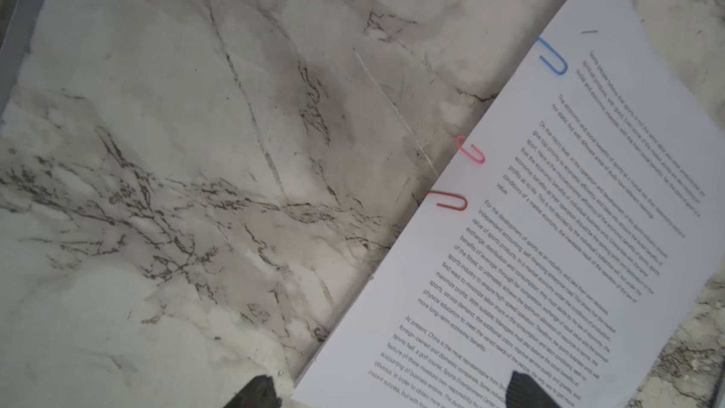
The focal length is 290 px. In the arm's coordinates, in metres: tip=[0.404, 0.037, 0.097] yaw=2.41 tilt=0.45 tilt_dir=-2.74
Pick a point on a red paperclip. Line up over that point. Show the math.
Red paperclip: pixel (461, 139)
Going straight down, the gripper lands at: (356, 305)
Gap right in the picture ≈ 0.065 m
Gap up in the picture ≈ 0.096 m
Picture right, in the arm's axes = (cos(yaw), sin(yaw)) = (cos(2.41), sin(2.41)) = (-0.744, 0.668)
Picture up, in the arm's axes = (-sin(yaw), cos(yaw)) = (-0.668, -0.744)
Move = gap right · picture right + gap up · picture up = 0.065 · (-0.744, 0.668) + 0.096 · (-0.668, -0.744) = (-0.112, -0.028) m
New position = tip + move = (0.404, 0.037) + (-0.112, -0.028) = (0.292, 0.009) m
Distance to move = √((-0.112)² + (-0.028)²) = 0.115 m
Lined up before moving (within 0.02 m)? 0.115 ≥ 0.02, so no
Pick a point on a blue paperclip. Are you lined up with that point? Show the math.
Blue paperclip: pixel (546, 44)
Going straight down, the gripper lands at: (356, 305)
Gap right in the picture ≈ 0.118 m
Gap up in the picture ≈ 0.150 m
Picture right, in the arm's axes = (cos(yaw), sin(yaw)) = (cos(2.41), sin(2.41)) = (-0.744, 0.668)
Picture up, in the arm's axes = (-sin(yaw), cos(yaw)) = (-0.668, -0.744)
Move = gap right · picture right + gap up · picture up = 0.118 · (-0.744, 0.668) + 0.150 · (-0.668, -0.744) = (-0.188, -0.033) m
New position = tip + move = (0.404, 0.037) + (-0.188, -0.033) = (0.216, 0.004) m
Distance to move = √((-0.188)² + (-0.033)²) = 0.191 m
Lined up (within 0.02 m)? 0.191 ≥ 0.02, so no
